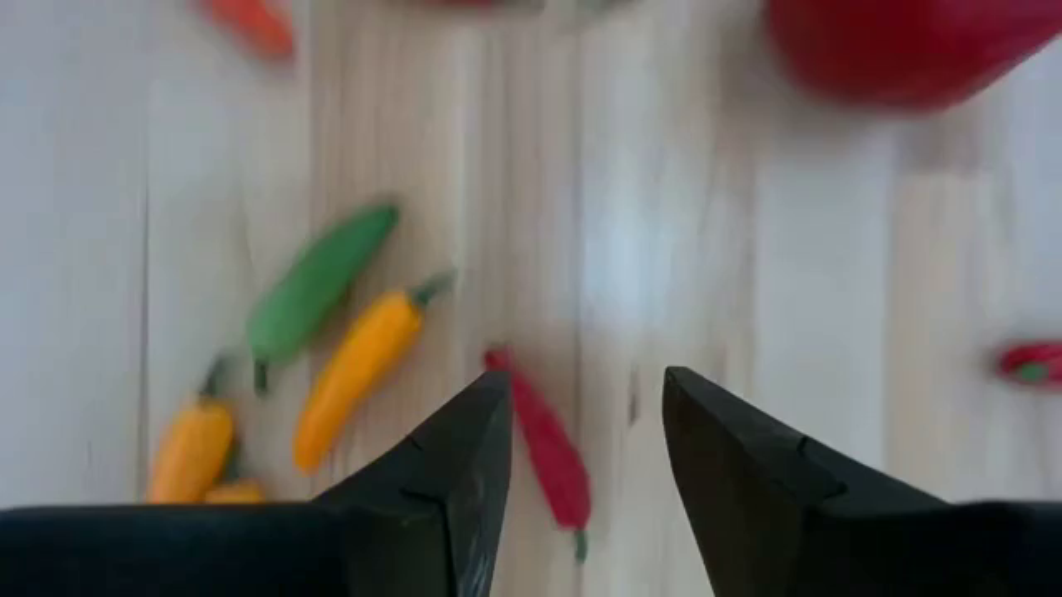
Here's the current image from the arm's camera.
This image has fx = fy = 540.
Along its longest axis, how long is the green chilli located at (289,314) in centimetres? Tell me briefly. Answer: around 5.4 cm
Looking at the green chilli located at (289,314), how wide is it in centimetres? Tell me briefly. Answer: Just about 1.5 cm.
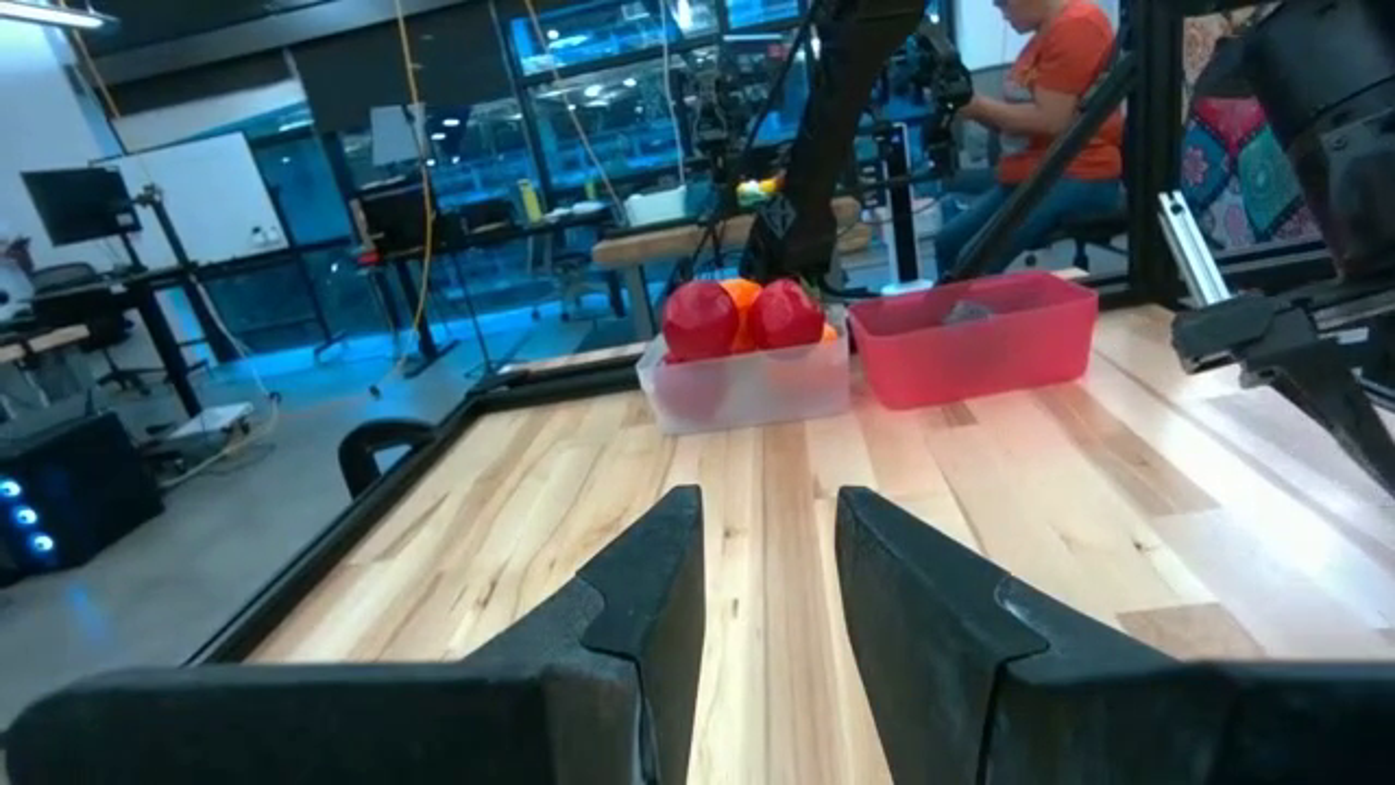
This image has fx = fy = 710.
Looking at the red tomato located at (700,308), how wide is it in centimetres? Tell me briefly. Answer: Just about 6.4 cm.
